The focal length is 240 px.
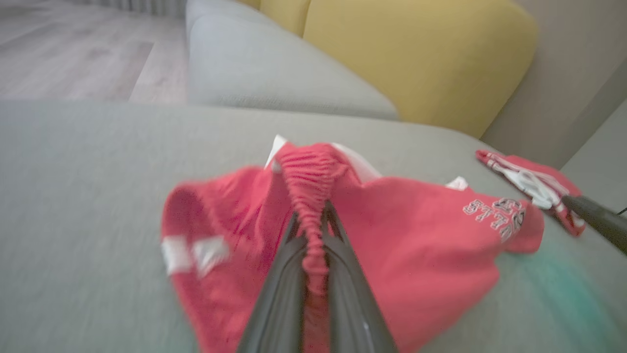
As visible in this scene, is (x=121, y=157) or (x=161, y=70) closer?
(x=121, y=157)

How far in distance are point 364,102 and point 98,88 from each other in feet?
3.90

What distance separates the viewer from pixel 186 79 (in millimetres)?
1349

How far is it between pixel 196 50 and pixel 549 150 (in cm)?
119.1

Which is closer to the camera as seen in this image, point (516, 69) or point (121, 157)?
point (121, 157)

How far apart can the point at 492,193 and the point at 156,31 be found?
8.950ft

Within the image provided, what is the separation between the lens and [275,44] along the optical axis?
33.61 inches

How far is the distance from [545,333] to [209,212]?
0.920ft

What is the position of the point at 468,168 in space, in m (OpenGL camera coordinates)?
(0.247, 0.029, -0.378)

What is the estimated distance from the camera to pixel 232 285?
0.436ft

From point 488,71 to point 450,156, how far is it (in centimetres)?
42.9

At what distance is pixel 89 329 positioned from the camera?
110mm

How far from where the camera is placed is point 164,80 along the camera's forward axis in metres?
1.27

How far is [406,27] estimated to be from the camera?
0.74m

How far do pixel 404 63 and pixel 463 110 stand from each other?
0.760ft

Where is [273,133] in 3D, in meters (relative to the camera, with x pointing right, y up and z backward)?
(-0.051, 0.068, -0.301)

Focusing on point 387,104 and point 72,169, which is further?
point 387,104

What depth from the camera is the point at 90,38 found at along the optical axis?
1.52 metres

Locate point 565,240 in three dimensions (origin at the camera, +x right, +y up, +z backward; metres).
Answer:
(0.333, -0.070, -0.300)

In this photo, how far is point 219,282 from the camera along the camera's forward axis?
13.5 cm

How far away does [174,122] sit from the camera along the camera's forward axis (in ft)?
0.88

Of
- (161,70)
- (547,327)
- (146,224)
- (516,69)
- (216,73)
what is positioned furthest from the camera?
(161,70)

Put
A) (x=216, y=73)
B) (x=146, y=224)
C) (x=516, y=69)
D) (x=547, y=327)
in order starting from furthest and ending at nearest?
1. (x=516, y=69)
2. (x=216, y=73)
3. (x=547, y=327)
4. (x=146, y=224)
